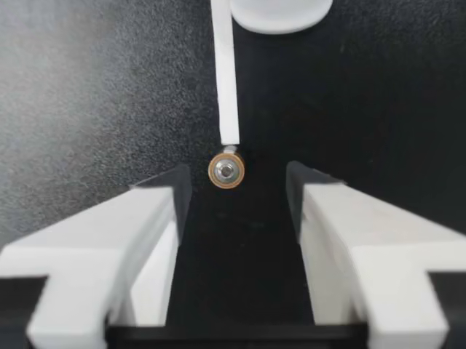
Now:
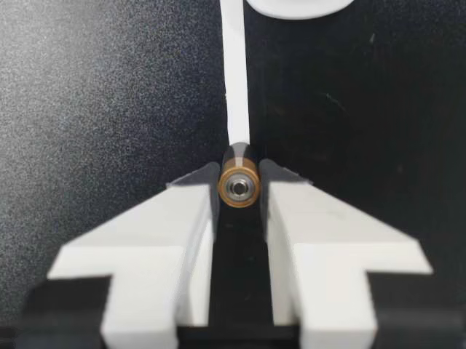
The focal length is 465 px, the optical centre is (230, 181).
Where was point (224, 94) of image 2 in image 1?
[216, 99]
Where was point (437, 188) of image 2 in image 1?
[405, 179]
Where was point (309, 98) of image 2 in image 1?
[290, 101]
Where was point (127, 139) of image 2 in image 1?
[133, 139]
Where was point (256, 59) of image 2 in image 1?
[244, 68]
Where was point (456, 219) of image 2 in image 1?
[424, 206]
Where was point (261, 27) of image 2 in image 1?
[248, 42]
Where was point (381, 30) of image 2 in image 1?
[349, 42]
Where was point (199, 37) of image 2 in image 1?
[195, 50]
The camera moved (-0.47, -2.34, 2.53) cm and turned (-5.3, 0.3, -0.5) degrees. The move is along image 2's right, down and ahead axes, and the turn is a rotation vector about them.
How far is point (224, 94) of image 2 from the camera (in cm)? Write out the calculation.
Same point in image 1: (216, 99)
Lens distortion: small
Corrected for the turn = (216, 99) rotated by (5.3, -0.3, 0.5) degrees = (214, 54)
Parallax in y = 54 − 94 = -40 px
Pixels from centre = 54 − 181 = -127 px
Depth = (focal length × move down − pixels from centre × move ahead) / parallax = (465 × (-2.34) − (-127) × 2.53) / (-40) = (-1088.1 − (-321.31)) / (-40) = -766.79 / (-40) = 19.2 cm
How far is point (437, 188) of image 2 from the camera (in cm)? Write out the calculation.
Same point in image 1: (405, 179)
Lens distortion: small
Corrected for the turn = (405, 179) rotated by (5.3, -0.3, 0.5) degrees = (403, 137)
Parallax in y = 137 − 188 = -51 px
Pixels from centre = 137 − 181 = -44 px
Depth = (focal length × move down − pixels from centre × move ahead) / parallax = (465 × (-2.34) − (-44) × 2.53) / (-51) = (-1088.1 − (-111.32)) / (-51) = -976.78 / (-51) = 19.2 cm
